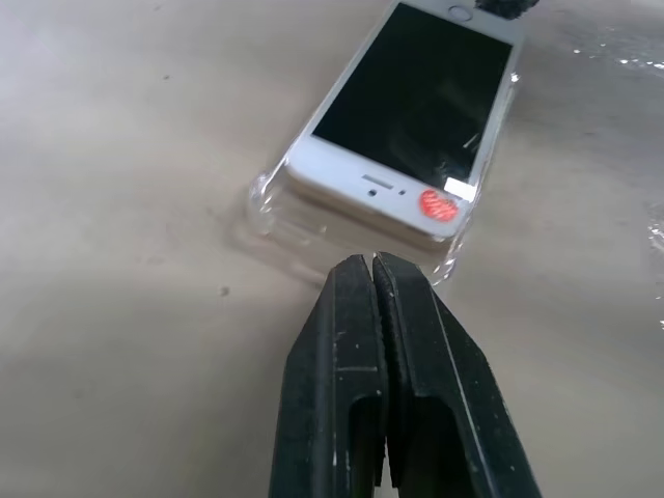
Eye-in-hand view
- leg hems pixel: Not in view
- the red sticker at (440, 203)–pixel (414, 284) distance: 43 mm
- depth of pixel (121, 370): 85 mm
